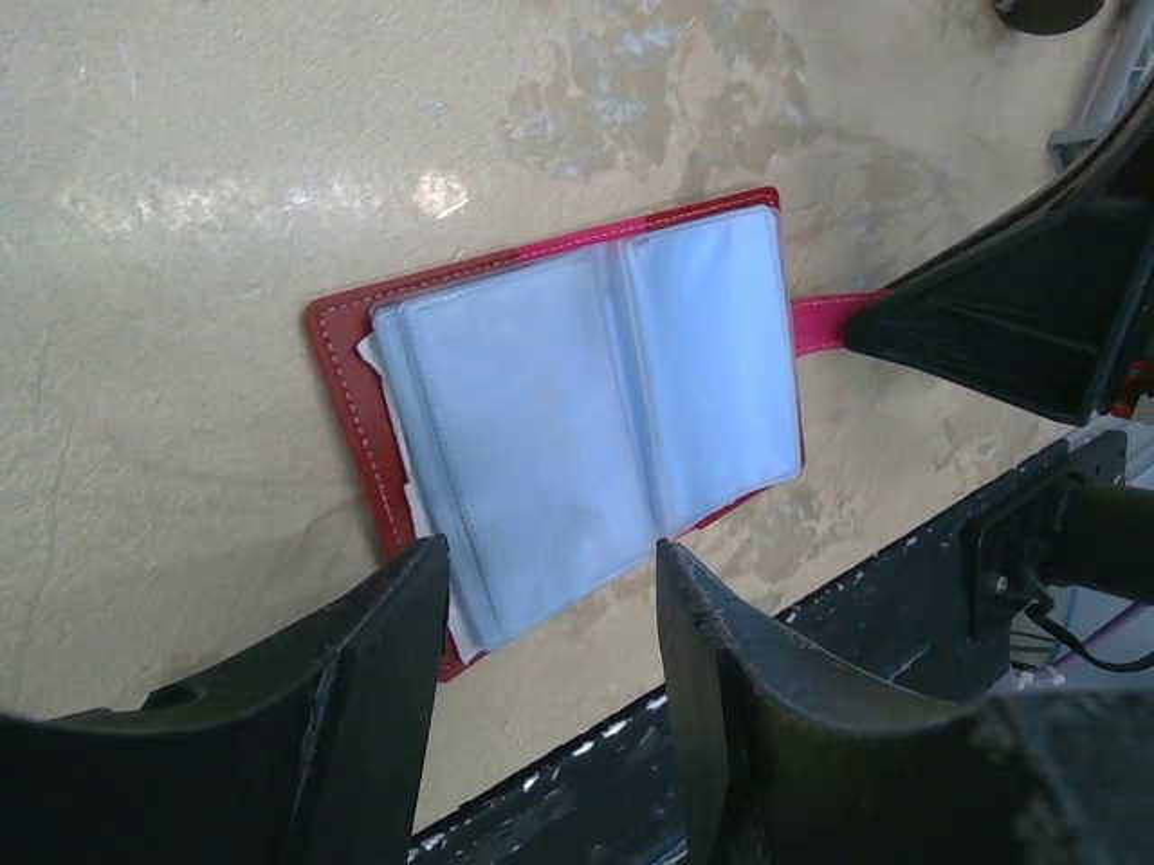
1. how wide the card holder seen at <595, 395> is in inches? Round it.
4
